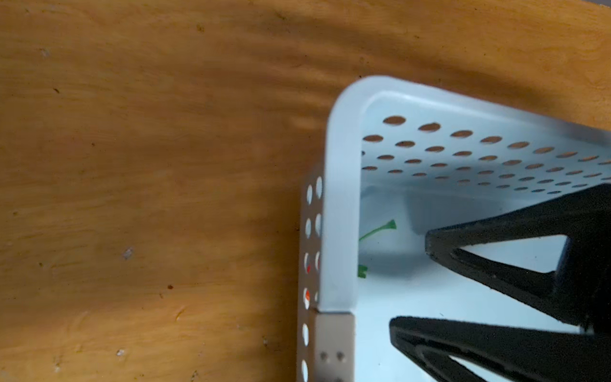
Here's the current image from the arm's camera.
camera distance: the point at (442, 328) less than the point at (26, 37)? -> yes
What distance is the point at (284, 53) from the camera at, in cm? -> 20.9
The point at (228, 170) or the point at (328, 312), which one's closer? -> point at (328, 312)
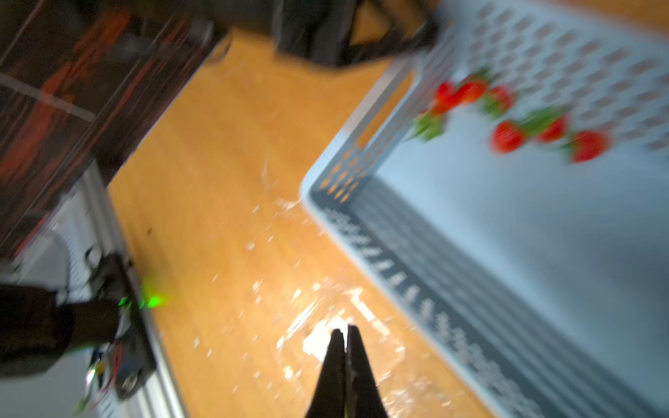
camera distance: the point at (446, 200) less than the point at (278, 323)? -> yes
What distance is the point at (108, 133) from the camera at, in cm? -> 46.5
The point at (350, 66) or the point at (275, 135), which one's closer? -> point at (350, 66)
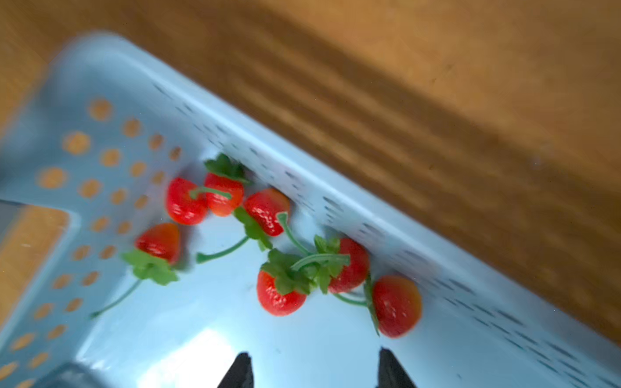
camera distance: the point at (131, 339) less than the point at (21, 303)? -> no
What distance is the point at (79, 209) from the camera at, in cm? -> 12.0
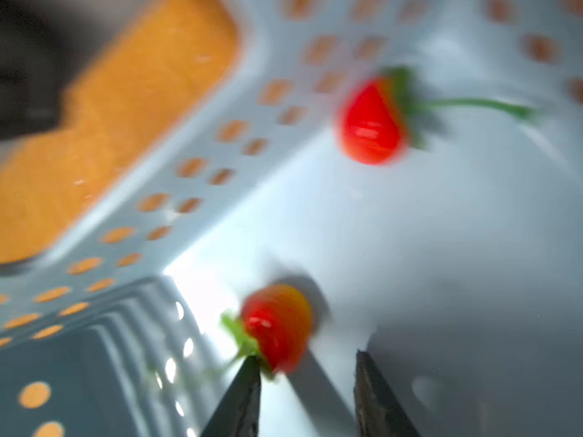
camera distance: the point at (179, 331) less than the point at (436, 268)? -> no
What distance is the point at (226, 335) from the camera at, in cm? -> 10.9
